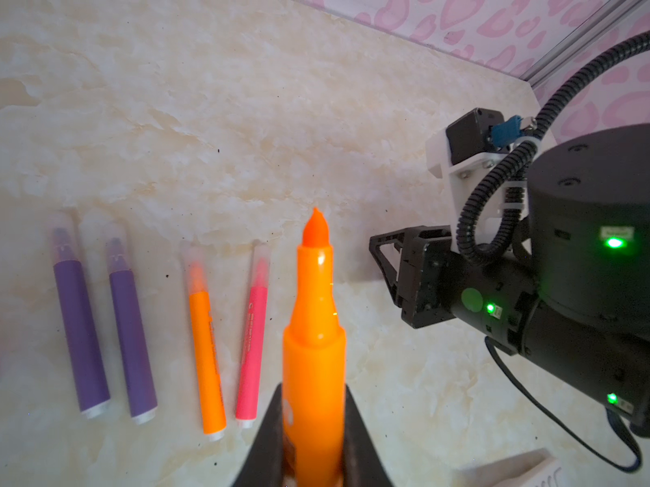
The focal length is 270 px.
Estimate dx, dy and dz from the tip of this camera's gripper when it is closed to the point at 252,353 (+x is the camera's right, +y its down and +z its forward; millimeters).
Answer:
(-52, 31, 121)

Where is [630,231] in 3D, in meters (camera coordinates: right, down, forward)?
(0.101, -0.004, 0.097)

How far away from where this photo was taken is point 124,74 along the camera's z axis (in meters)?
0.25

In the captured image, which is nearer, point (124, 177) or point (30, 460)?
point (30, 460)

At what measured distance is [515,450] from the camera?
30.5cm

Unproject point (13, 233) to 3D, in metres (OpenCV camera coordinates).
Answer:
(-0.221, -0.007, 0.180)

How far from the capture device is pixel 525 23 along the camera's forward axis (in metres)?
0.55

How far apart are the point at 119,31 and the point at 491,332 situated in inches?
16.15

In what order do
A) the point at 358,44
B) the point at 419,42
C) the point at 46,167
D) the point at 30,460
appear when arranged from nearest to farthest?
1. the point at 30,460
2. the point at 46,167
3. the point at 358,44
4. the point at 419,42

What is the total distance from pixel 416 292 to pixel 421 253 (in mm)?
28

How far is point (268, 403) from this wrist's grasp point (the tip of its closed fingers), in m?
0.15

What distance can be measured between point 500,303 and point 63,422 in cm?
28.1

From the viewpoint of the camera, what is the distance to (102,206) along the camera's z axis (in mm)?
209

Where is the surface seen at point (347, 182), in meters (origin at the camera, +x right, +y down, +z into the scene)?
(0.026, -0.067, 0.325)

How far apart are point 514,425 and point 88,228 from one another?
1.495ft

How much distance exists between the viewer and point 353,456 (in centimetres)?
6.1

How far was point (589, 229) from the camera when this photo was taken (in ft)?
0.34

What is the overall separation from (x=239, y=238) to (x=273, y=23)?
0.950 ft

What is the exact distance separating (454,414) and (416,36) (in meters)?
0.58

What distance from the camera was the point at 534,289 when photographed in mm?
158

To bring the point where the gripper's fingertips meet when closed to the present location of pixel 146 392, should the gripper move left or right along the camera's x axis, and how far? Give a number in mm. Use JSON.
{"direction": "left", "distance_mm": 114}

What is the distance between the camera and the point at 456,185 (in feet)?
0.67

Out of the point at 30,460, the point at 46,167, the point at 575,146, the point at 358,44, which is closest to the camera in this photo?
the point at 575,146

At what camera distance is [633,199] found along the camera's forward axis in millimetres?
94

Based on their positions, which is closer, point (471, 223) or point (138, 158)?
point (471, 223)

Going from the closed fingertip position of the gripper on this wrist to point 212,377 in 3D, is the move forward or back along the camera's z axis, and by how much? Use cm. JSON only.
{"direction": "forward", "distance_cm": 10.3}

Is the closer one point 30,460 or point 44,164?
point 30,460
